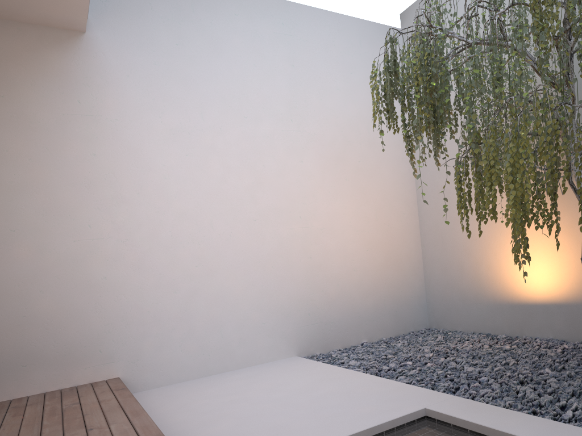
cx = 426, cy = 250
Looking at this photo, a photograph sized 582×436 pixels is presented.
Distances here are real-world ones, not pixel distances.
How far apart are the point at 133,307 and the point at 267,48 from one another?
2416 millimetres

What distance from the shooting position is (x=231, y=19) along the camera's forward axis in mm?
4023

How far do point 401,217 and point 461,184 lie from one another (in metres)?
2.53

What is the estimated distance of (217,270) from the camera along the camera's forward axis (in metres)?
3.83

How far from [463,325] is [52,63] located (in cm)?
383

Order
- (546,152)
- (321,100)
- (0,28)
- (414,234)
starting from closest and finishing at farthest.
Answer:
(546,152) → (0,28) → (321,100) → (414,234)

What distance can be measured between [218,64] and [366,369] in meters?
2.78

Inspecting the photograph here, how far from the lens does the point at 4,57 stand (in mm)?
3112

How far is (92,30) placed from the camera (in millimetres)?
3415

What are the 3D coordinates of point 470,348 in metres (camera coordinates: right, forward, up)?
(0.37, 3.81, -0.78)

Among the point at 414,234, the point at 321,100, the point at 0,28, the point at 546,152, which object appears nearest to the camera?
the point at 546,152

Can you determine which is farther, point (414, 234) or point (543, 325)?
point (414, 234)

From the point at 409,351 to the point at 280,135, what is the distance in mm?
2217

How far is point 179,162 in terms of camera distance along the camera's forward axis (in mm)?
3706

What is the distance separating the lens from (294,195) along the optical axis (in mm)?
4261

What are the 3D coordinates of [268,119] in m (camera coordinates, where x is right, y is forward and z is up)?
(-1.39, 4.16, 1.14)

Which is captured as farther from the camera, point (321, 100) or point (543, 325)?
point (321, 100)

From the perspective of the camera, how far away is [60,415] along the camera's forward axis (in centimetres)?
249

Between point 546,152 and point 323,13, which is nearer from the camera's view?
point 546,152

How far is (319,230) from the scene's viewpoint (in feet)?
14.4

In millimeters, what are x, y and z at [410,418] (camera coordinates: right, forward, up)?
(-57, 2329, -819)

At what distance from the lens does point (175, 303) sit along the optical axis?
11.9 ft

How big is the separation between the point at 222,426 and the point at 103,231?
188 cm
